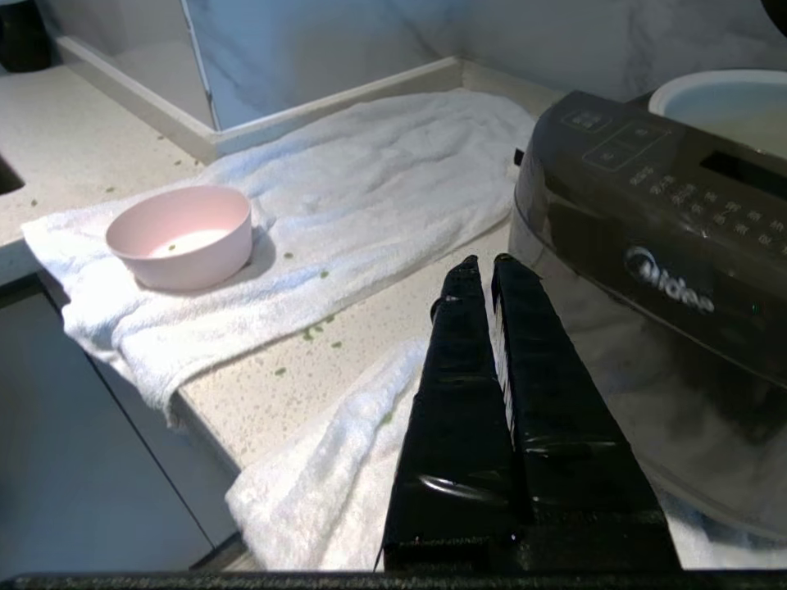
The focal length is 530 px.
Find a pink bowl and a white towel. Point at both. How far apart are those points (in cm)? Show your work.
Pink bowl: pixel (179, 236), depth: about 49.8 cm
White towel: pixel (384, 181), depth: about 59.7 cm
Offset in the image plane: about 19.6 cm
Depth offset = 59.7 - 49.8 = 9.9 cm
Total distance = sqrt(offset in the image plane^2 + depth offset^2) = sqrt(19.6^2 + 9.9^2) = 22.0 cm
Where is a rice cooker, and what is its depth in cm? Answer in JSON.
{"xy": [730, 279], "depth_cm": 19.0}
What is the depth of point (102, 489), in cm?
73.5
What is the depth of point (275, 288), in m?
0.450
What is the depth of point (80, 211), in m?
0.518
